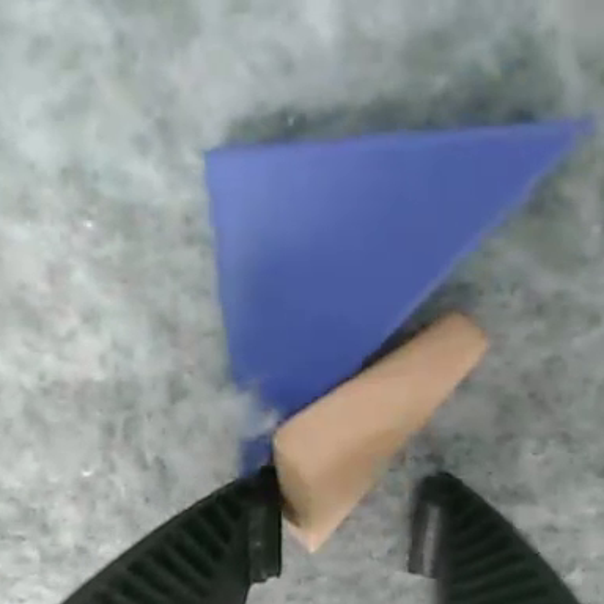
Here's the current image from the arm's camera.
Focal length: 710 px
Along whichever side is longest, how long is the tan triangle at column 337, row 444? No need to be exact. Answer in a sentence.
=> I'd guess 40 millimetres.
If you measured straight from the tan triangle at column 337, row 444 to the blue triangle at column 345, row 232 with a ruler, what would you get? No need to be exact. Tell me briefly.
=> Just about 32 millimetres.
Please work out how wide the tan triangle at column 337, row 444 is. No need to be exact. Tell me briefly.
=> roughly 14 millimetres
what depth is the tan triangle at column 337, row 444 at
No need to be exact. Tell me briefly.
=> Estimated at 107 millimetres.
